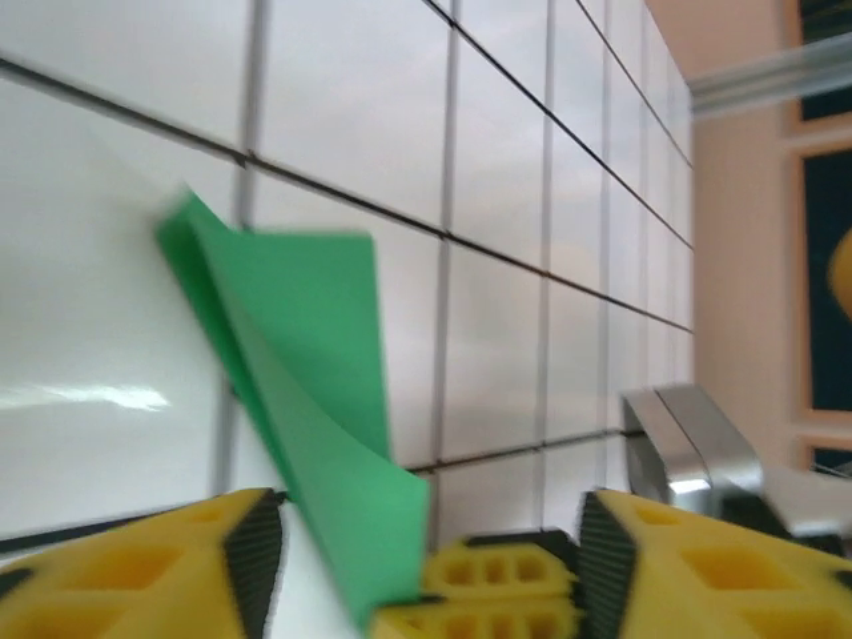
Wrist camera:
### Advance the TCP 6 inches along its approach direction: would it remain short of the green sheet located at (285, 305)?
no

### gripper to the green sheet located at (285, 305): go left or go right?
left

